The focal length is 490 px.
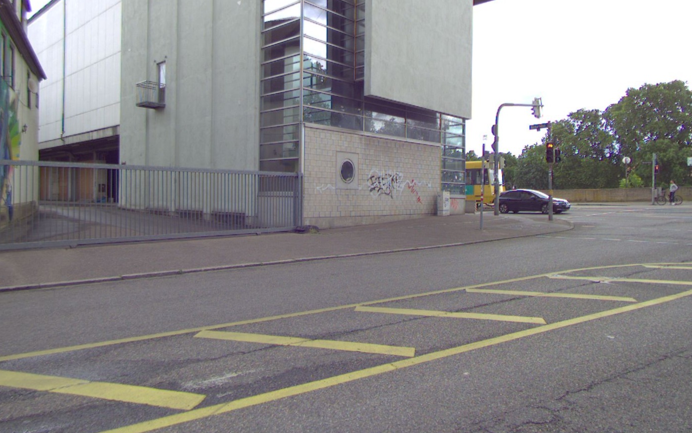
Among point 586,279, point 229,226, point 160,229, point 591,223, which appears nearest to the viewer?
point 586,279

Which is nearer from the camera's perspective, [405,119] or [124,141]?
[405,119]

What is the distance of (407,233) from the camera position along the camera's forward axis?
15672mm

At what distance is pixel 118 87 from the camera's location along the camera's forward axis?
26237 millimetres

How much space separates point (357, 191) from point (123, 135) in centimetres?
1432

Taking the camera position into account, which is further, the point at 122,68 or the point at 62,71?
the point at 62,71

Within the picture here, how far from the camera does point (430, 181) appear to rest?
2418cm

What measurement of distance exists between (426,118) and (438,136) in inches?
50.5

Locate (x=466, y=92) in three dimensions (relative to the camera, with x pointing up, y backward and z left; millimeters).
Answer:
(5784, -24232, -5810)

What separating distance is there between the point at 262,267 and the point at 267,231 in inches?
257

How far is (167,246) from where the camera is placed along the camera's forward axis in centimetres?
1154

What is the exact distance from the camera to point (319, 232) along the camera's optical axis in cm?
1566

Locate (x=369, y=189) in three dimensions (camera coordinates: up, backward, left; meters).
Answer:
(1.08, -20.52, -0.93)

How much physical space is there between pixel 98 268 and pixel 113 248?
2260 mm

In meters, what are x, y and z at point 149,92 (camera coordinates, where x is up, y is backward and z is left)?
(6.05, -24.06, 9.97)

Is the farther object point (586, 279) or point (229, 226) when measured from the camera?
point (229, 226)

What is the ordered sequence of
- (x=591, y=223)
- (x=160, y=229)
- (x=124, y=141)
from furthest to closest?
(x=124, y=141)
(x=591, y=223)
(x=160, y=229)

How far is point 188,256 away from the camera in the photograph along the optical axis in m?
10.4

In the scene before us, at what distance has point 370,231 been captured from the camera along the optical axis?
16.0 m

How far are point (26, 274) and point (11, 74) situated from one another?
12.5 m

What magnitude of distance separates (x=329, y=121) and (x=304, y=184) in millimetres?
2683

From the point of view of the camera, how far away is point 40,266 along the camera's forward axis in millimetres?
8790

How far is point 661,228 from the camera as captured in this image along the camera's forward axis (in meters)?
16.4
